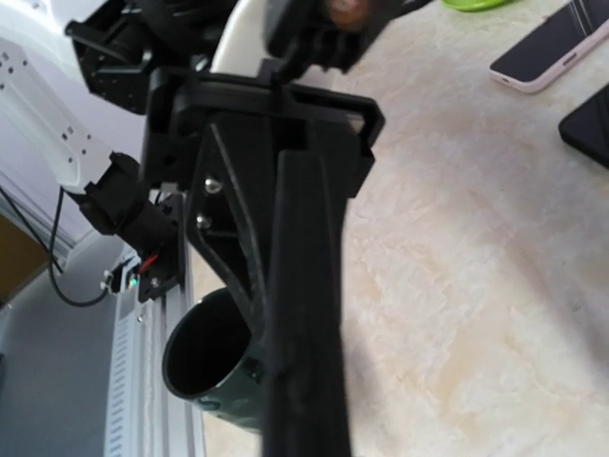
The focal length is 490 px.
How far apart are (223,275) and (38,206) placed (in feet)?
2.477

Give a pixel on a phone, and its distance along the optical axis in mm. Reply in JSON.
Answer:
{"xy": [552, 43], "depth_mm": 431}

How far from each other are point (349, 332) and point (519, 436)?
0.509ft

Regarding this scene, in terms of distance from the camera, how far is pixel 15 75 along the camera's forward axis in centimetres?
42.2

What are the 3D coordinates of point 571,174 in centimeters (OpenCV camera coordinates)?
(20.9, -4.2, 34.4)

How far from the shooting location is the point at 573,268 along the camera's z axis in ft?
0.979

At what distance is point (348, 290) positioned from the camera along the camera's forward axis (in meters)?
0.405

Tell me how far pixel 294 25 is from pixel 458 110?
0.368 meters

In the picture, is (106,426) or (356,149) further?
(106,426)

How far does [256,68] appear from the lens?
19.2 cm

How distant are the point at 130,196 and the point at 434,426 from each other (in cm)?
43.3

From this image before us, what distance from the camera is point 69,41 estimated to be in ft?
0.886

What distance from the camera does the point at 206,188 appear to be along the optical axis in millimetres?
188

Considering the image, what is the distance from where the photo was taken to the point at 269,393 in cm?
6.3

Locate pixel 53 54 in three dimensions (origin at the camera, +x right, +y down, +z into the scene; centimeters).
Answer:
(-16.2, -11.4, 28.9)

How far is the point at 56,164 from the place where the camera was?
1.631 ft

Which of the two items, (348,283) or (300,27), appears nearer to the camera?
(300,27)

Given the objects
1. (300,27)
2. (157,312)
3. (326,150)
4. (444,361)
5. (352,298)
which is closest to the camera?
(300,27)
